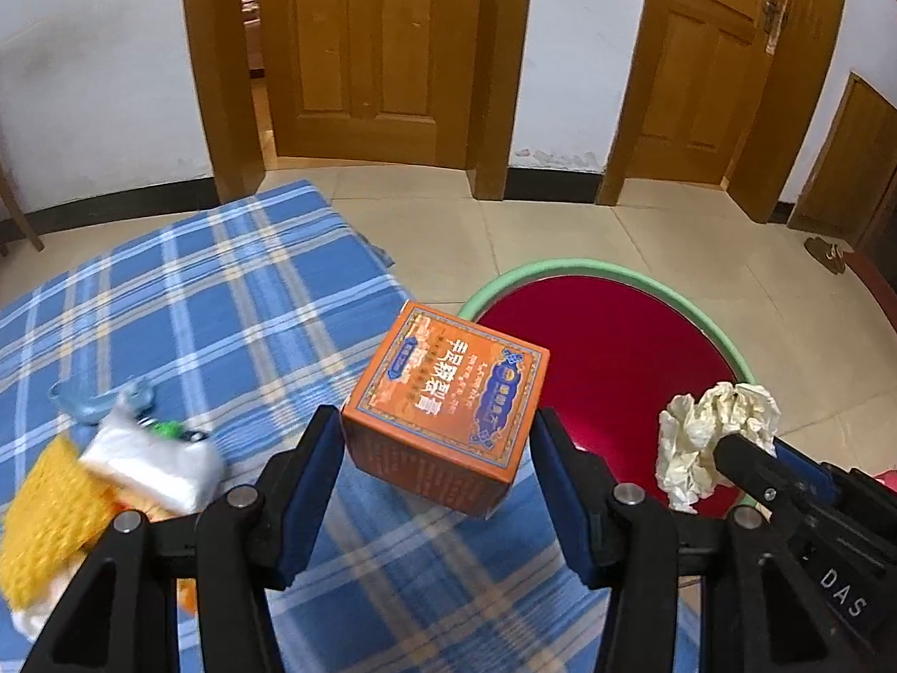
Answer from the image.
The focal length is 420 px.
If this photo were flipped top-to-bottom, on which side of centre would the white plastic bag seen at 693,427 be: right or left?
right
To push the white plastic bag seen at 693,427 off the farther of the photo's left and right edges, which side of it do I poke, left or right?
right
